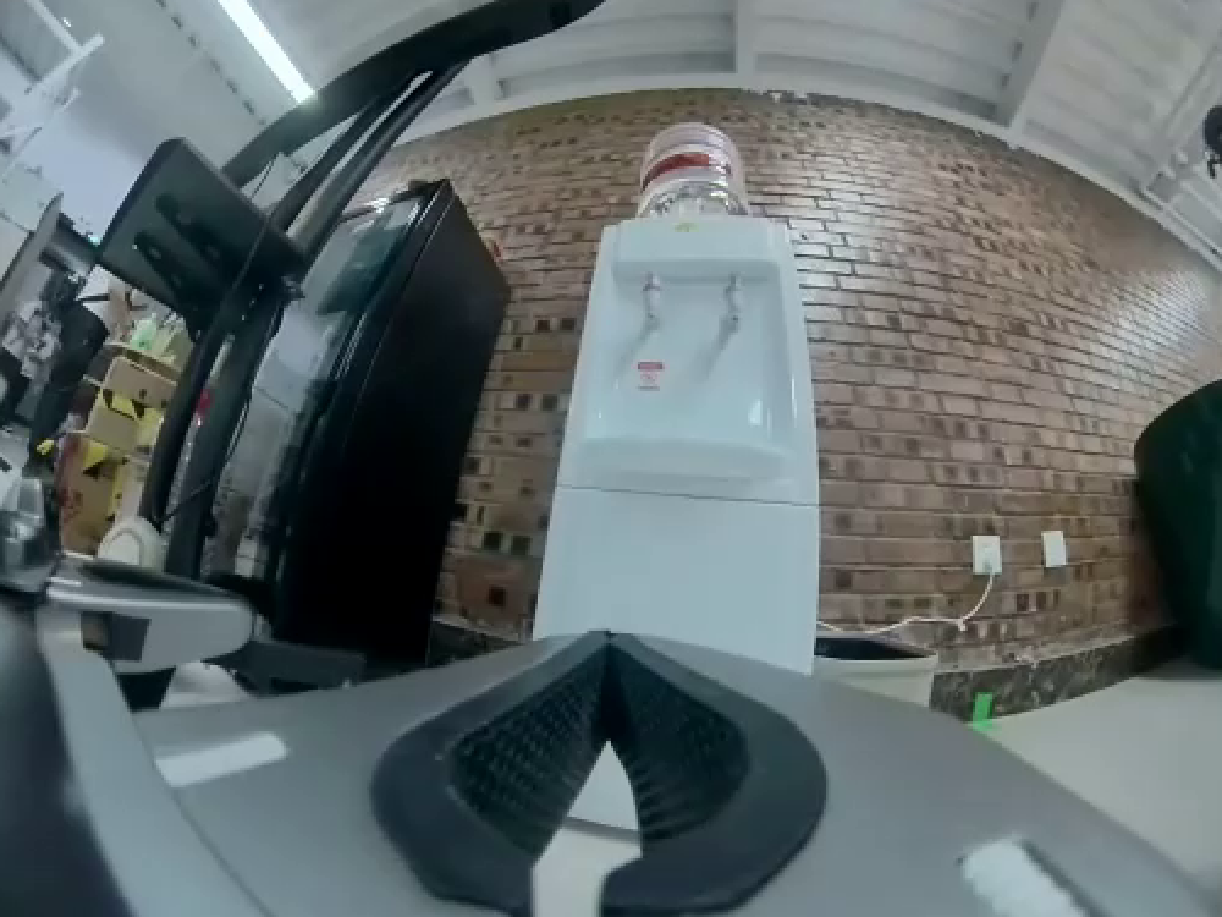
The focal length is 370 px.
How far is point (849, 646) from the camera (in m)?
0.503
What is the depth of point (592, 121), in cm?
126.4
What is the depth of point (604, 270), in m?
0.503
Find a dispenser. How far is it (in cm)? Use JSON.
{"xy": [687, 451], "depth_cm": 37.9}
